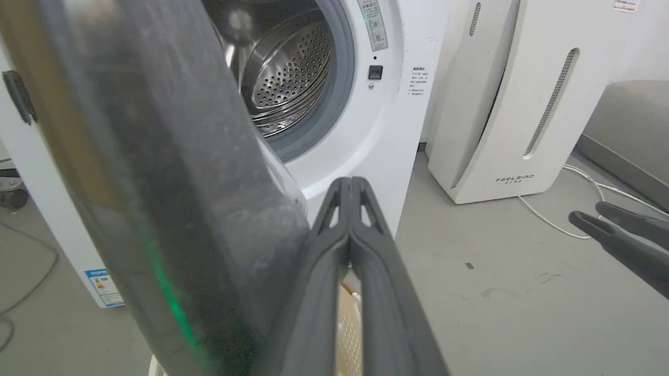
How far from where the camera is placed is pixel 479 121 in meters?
0.812

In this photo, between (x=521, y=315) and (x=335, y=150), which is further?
(x=521, y=315)

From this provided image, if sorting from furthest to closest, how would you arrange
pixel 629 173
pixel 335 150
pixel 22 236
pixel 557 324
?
pixel 629 173
pixel 22 236
pixel 557 324
pixel 335 150

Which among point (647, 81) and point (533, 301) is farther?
point (647, 81)

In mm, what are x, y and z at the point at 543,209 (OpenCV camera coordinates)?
(686, 74, 972)

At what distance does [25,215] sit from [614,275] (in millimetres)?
1601

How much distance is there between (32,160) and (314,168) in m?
0.396

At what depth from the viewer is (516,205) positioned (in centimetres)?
98.9

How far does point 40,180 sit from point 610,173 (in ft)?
5.469

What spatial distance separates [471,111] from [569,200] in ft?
1.789

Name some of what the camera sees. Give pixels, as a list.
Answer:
- washing machine door (143, 157)

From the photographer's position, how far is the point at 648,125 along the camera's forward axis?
97.0 centimetres

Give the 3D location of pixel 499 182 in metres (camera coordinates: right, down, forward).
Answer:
(0.516, -0.014, 0.935)

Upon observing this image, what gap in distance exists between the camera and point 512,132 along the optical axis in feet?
2.615

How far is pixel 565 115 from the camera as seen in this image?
2.605 feet

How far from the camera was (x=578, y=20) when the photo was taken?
2.034ft

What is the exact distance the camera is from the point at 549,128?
2.671ft

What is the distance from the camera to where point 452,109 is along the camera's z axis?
905 mm
